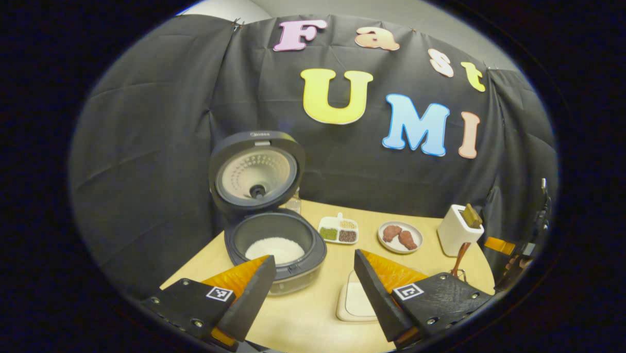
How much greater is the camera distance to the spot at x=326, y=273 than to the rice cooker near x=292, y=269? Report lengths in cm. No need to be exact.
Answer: 15
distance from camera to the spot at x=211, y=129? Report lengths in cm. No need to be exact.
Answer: 88
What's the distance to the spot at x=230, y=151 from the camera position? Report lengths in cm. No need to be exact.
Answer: 31
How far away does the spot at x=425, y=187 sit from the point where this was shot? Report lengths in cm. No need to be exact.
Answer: 82
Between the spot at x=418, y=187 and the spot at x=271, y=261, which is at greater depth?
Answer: spot at x=418, y=187
